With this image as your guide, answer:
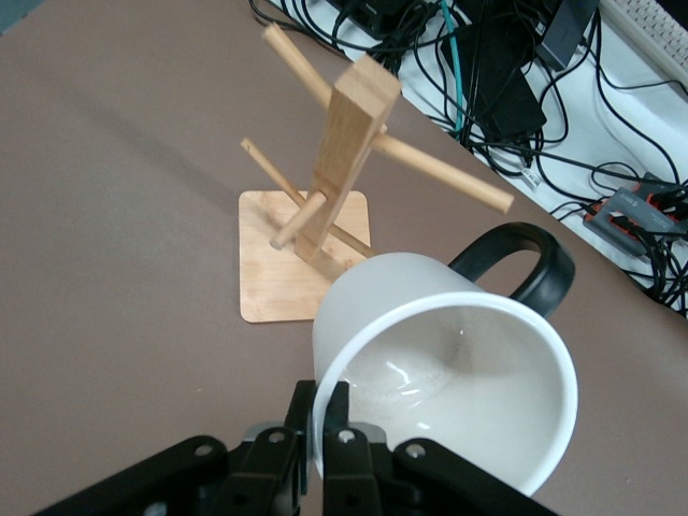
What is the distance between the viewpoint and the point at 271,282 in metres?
0.495

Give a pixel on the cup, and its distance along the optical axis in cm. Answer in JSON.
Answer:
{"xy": [452, 367], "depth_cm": 22.3}

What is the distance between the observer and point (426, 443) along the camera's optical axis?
0.367 ft

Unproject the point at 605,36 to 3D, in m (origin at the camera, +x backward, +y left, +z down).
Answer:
(-0.695, -0.435, -0.381)

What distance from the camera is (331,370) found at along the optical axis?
141 mm

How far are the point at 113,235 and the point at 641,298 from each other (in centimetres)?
70.9

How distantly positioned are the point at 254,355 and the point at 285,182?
0.217m

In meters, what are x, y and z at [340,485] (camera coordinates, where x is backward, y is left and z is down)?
(-0.090, 0.002, 0.049)

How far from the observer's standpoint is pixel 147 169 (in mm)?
507

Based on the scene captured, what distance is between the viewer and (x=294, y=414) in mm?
135

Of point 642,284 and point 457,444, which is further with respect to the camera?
point 642,284

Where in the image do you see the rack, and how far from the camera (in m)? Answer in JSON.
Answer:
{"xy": [344, 151], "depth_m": 0.232}

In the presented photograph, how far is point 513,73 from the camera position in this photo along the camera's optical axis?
1.949 ft

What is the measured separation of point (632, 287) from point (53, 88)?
2.678ft

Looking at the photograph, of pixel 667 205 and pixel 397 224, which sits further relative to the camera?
pixel 667 205

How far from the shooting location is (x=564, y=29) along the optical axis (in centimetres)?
63.1

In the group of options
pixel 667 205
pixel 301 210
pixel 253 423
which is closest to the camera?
pixel 301 210

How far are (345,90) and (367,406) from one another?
16.0 centimetres

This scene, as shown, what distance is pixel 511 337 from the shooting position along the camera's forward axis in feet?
0.599
